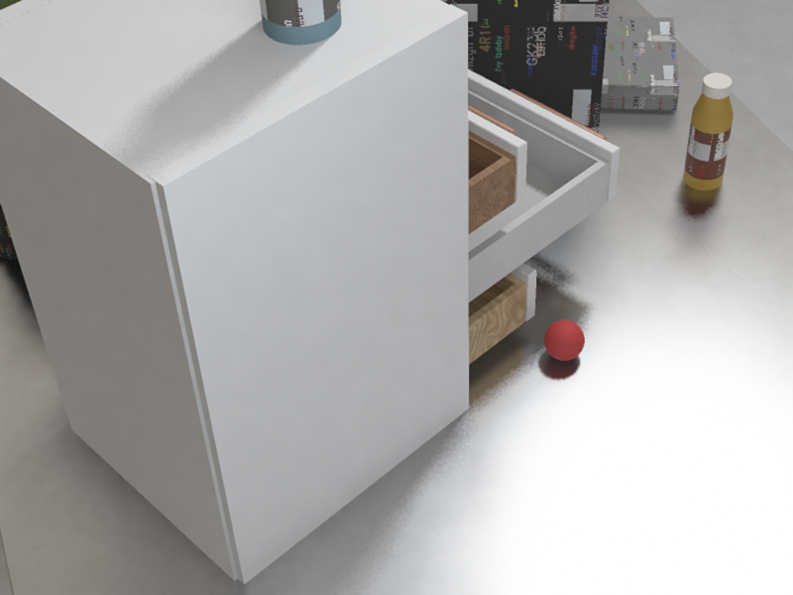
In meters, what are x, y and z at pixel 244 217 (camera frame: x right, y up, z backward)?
(-0.104, 0.054, -0.899)

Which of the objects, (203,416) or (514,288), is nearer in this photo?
(203,416)

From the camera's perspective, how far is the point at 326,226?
969 mm

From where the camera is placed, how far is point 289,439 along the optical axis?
1069mm

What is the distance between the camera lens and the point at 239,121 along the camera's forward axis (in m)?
0.88

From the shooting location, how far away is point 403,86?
0.95 metres

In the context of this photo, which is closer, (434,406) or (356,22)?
(356,22)

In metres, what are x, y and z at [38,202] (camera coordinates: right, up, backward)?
(-0.273, 0.072, -1.005)

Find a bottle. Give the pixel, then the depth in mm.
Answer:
[709, 134], 1435 mm

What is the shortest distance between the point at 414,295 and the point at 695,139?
50.2 cm

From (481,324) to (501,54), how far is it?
0.37 meters

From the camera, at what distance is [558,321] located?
1.29 meters

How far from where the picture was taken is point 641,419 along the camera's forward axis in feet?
4.08

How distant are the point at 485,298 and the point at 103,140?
557 mm

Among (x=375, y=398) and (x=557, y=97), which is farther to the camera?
(x=557, y=97)

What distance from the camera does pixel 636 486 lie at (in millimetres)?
1186

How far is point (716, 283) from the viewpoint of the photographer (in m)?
1.38

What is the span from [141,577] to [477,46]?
69.4 centimetres
